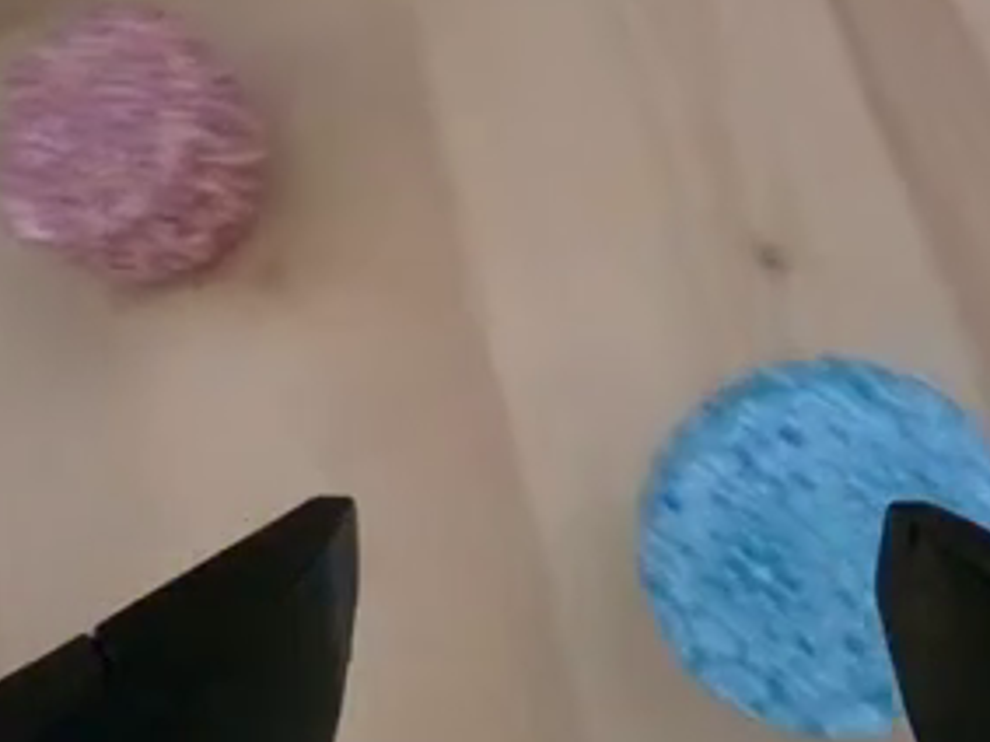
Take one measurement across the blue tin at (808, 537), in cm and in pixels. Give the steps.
True size ≈ 6.2 cm
Opposite edges: (711, 689), (911, 376)
Apparent size = √((911 − 711)² + (689 − 376)²) = 371 px
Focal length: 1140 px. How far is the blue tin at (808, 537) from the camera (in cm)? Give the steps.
Distance = focal length × true size ÷ apparent size = 1140 × 6.2 ÷ 371 = 19.1 cm
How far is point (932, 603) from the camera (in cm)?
9.4
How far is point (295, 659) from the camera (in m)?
0.09
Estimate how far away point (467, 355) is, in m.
0.26
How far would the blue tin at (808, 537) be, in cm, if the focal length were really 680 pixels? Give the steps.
Distance = focal length × true size ÷ apparent size = 680 × 6.2 ÷ 371 = 11.4 cm
